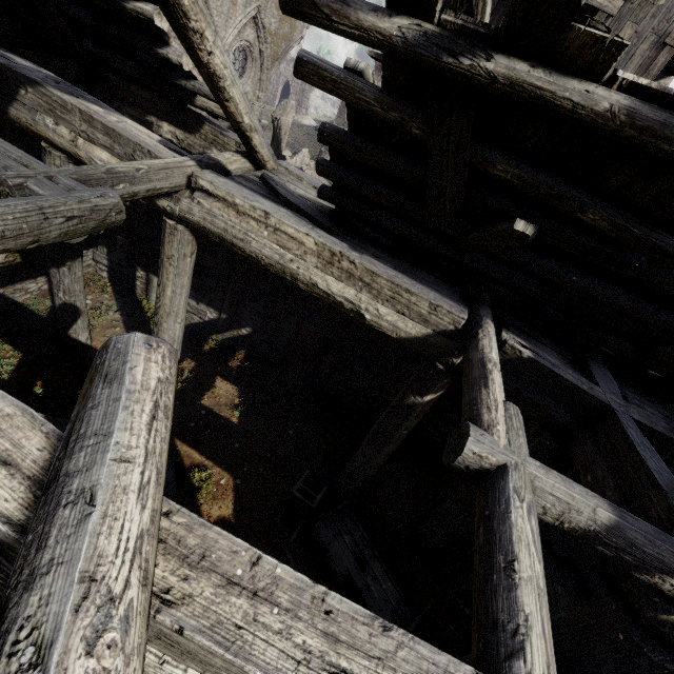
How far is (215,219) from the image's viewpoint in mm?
4941

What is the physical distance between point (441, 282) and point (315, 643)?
499 cm

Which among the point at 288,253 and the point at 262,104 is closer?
the point at 288,253

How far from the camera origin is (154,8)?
4289 millimetres

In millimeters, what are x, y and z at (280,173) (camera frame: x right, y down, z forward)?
(-1105, -3212, 6609)

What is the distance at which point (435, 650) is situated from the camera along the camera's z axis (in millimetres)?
1605

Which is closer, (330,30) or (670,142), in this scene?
(670,142)

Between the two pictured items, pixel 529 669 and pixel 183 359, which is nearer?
pixel 529 669

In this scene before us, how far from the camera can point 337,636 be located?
1.50 metres

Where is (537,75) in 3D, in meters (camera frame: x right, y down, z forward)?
(1.32, -1.72, 2.22)

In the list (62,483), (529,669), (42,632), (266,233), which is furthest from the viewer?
(266,233)

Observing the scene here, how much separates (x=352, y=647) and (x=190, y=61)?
7.12 meters

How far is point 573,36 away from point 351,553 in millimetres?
7466

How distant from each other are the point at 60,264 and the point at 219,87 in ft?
16.0

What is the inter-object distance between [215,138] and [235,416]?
20.3 feet

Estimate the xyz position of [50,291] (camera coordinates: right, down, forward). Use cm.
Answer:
(-792, -126, 930)

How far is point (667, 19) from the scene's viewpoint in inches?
249

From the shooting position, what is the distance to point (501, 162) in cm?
304

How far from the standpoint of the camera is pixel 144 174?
4.22 metres

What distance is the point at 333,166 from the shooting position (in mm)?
4656

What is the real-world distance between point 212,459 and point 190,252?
433 cm

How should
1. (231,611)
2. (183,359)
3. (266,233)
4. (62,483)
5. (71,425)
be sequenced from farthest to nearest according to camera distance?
(183,359), (266,233), (71,425), (231,611), (62,483)

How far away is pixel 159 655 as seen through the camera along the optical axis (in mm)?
1548
